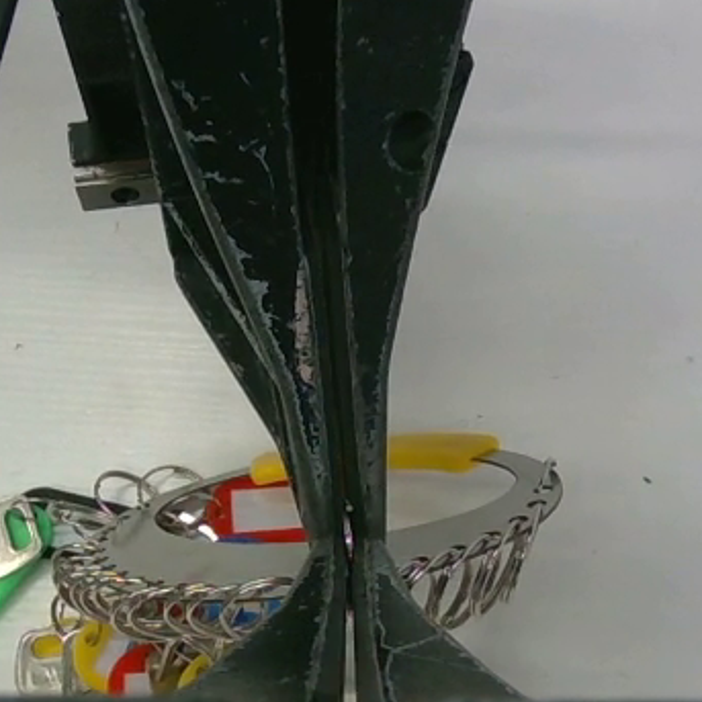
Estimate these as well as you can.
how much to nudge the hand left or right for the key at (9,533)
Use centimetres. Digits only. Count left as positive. +10.6
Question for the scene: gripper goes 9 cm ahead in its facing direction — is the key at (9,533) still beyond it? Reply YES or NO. NO.
